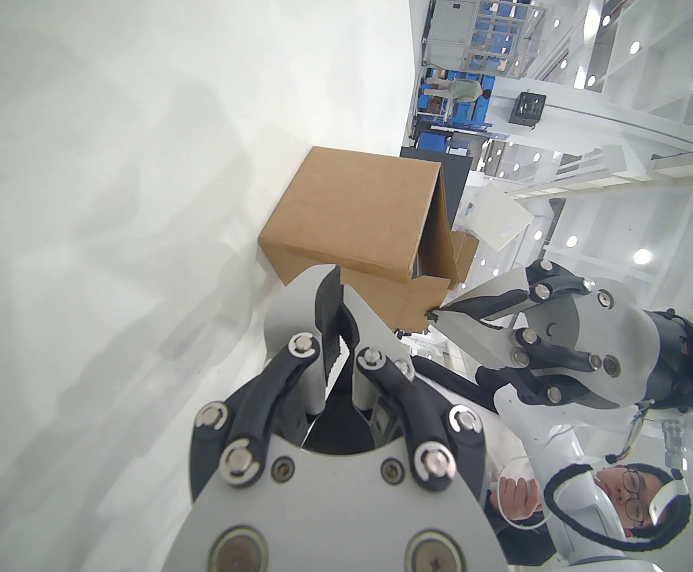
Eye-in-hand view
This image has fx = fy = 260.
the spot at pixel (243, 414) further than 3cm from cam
yes
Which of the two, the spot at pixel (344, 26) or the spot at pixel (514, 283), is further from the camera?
the spot at pixel (344, 26)
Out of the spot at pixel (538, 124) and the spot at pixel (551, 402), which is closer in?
the spot at pixel (551, 402)
